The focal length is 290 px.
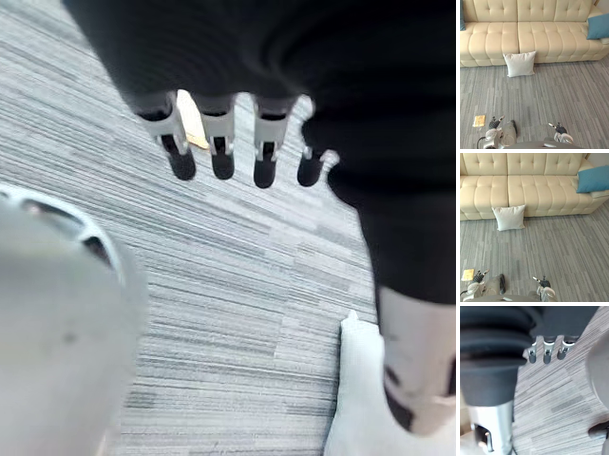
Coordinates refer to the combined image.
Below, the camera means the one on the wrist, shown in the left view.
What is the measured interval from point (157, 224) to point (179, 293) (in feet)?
0.428

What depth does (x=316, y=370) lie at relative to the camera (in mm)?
628

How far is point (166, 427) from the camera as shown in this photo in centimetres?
49.7

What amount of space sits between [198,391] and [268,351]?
16.0 centimetres

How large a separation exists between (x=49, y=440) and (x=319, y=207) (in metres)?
0.625

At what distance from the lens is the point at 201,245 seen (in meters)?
0.551

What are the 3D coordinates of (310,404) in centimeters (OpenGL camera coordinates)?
(18.2, -39.0, -61.2)

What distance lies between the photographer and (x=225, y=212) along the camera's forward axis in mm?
577

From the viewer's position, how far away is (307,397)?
2.010 ft

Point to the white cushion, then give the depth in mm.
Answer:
[360, 400], 600 mm

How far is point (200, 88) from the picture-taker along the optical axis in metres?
0.071

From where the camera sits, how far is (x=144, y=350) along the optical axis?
49.5 cm

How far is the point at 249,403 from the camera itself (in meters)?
0.559

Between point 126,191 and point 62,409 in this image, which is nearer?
point 62,409

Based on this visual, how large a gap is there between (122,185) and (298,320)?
1.472 feet

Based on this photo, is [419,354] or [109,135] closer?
[419,354]

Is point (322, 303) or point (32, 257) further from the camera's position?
point (322, 303)

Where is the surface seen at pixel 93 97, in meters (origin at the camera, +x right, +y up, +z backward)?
(-0.220, 0.214, -0.499)
